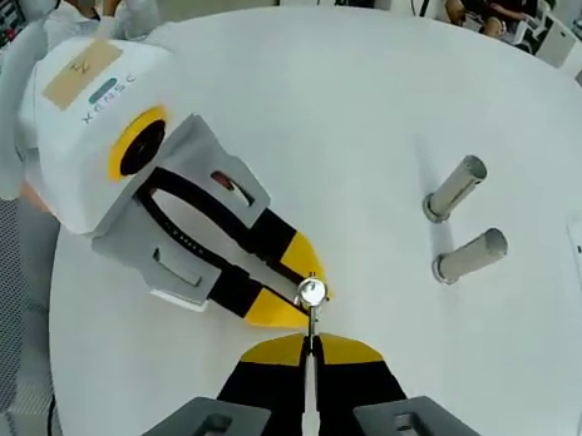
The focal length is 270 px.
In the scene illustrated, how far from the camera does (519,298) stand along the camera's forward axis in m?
0.162

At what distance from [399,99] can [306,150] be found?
0.129 metres

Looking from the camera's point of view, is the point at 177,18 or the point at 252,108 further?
the point at 177,18

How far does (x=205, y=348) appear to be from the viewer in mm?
160

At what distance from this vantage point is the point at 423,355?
153 mm

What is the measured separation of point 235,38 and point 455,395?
0.473 m

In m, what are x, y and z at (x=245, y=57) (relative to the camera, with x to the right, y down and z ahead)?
(-0.058, -0.202, 0.286)

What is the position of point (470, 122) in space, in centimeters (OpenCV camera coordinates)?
(20.8, -11.1, 24.2)

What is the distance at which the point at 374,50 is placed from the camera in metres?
0.293

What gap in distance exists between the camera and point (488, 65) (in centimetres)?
30.5

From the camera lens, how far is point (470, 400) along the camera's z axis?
13.3cm

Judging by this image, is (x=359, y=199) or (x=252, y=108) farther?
(x=252, y=108)

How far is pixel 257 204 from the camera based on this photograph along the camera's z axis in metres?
0.137

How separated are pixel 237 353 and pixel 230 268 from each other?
0.073 metres

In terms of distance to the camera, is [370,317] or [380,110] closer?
[370,317]

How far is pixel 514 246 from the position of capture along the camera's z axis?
182 mm

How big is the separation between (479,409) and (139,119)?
0.877 feet
